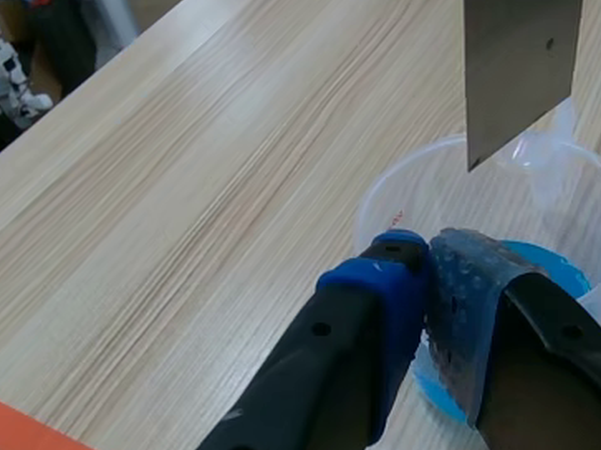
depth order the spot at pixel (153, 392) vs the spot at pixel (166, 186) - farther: The spot at pixel (166, 186).
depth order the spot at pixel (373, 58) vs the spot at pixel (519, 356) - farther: The spot at pixel (373, 58).
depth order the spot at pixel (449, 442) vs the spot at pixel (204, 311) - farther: The spot at pixel (204, 311).
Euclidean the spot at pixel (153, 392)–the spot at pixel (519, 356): 23.9cm.
